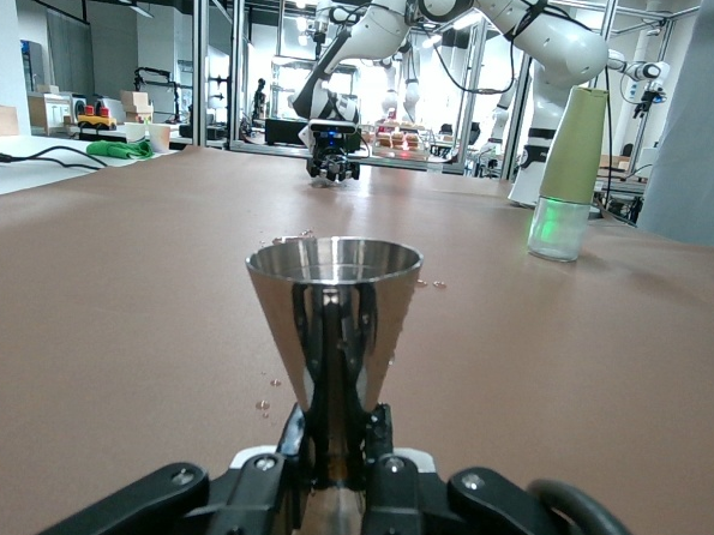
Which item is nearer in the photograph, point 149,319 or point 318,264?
point 318,264

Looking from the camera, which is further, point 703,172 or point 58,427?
point 703,172

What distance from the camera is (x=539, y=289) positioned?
516mm

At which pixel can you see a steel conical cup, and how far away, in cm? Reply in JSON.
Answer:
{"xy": [335, 325], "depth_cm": 10.5}

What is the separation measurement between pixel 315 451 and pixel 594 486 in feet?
0.543

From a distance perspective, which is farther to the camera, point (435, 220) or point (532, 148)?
point (532, 148)

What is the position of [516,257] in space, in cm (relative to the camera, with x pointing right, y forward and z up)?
(22.5, 64.7, 1.4)

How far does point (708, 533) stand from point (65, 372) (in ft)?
1.104

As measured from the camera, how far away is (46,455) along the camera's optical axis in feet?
0.683

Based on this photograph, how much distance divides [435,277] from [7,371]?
382 mm

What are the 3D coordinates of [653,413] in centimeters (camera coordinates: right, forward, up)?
(18.9, 28.9, -9.3)

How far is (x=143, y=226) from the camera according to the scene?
59.8 cm

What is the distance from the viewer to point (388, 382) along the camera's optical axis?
0.296 m

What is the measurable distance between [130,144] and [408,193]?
33.54 inches

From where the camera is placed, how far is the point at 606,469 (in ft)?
0.765

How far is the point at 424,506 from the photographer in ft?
0.346

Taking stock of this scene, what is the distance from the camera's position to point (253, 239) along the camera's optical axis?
0.595 m

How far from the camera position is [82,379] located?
26.5cm
